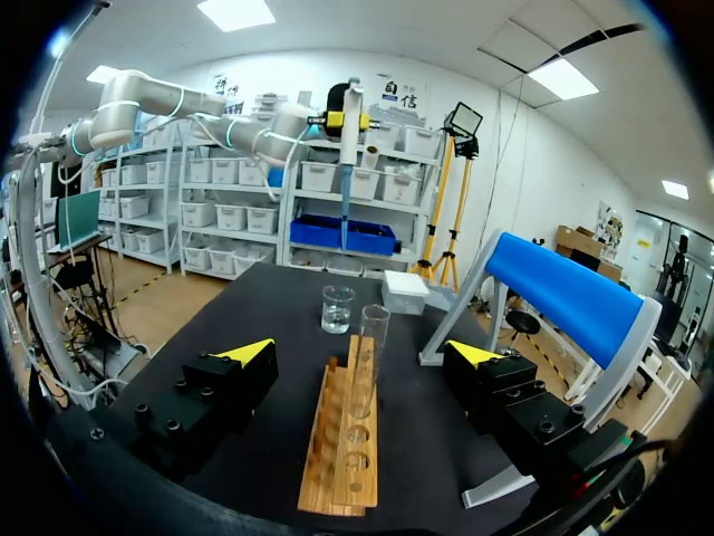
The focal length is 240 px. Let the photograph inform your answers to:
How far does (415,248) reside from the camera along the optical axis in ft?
7.304

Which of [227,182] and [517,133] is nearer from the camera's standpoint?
[227,182]

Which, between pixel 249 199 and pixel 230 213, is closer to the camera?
pixel 230 213

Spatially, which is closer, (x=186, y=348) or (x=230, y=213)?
(x=186, y=348)

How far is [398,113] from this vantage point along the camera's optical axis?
6.677 feet

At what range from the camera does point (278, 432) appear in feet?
0.746

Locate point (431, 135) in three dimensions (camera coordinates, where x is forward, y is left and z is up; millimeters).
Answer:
(1632, -552, 1005)

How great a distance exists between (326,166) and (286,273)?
1.275 meters

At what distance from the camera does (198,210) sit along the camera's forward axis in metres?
1.769

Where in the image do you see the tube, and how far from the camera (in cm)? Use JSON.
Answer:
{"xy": [370, 336], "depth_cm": 16.6}

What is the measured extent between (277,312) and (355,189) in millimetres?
1397

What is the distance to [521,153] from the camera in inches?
83.43

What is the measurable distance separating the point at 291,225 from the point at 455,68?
7.933 ft

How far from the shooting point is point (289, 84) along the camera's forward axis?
6.257 ft

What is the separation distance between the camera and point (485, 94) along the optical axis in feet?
6.278

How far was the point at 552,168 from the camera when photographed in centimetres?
214.5

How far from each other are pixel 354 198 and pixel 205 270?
1598 millimetres

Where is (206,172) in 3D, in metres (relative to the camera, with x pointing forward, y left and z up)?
(1.721, 1.433, 0.824)
